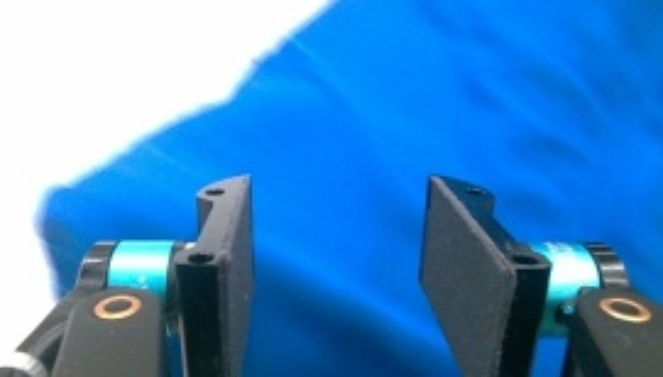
(1) What's the z-distance of the surface at [108, 42] from the camera?
Solution: about 217mm
(2) Can you see whether the surface at [395, 275] or the surface at [395, 15] is farther from the camera?
Solution: the surface at [395, 15]
(3) Judging from the image, how far is the surface at [436, 8] from the surface at [118, 13]?
Solution: about 138mm
(4) is the surface at [436, 8] closer than 560mm to the camera
Solution: yep
(5) How far away does the surface at [118, 13] sit from the point where this was shot?
Solution: about 228mm
(6) From the camera's point of view, which is nearer: the surface at [37, 302] or the surface at [45, 118]?
Solution: the surface at [37, 302]
(7) Let me check the distance from the surface at [395, 15] to the surface at [45, 118].
Solution: about 148mm
(8) need distance the surface at [395, 275] to the surface at [37, 302]
Solution: about 112mm
